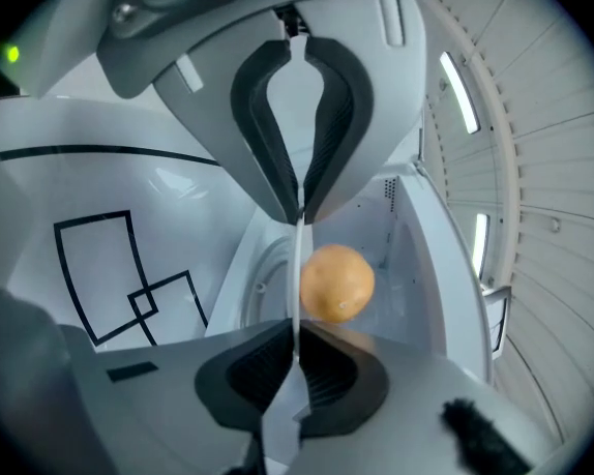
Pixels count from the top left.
> the depth at the orange at [338, 283]? Roughly is fine.
Roughly 12 centimeters.
> Depth estimate for the surface at [417, 231], please. Roughly is fine.
That's 12 centimeters.
> Compare the surface at [429, 256] with the surface at [172, 155]: which one is closer to the camera?
The surface at [429, 256] sits closer.
> Is the surface at [190, 171] in excess of 30 centimeters from the lens?
no
